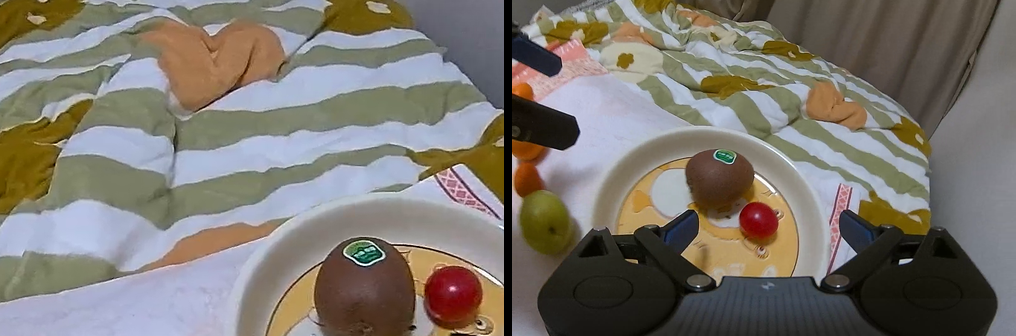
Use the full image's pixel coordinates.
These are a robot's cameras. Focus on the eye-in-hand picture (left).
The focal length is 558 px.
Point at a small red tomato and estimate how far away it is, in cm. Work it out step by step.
Pixel: (454, 293)
Edge pixels: (442, 328), (462, 265)
Size in pixels = sqrt((462 - 442)^2 + (328 - 265)^2) = 66 px
Physical size ≈ 3.6 cm
Depth = focal length * physical size / size in pixels = 558 * 3.6 / 66 = 30.4 cm
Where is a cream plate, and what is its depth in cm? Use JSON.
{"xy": [288, 248], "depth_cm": 30.3}
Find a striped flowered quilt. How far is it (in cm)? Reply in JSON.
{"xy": [86, 121], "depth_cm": 68.9}
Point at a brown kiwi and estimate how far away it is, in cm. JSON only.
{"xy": [362, 293], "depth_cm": 26.3}
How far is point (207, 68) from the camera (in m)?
0.795
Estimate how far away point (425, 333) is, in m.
0.287
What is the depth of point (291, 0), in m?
0.996
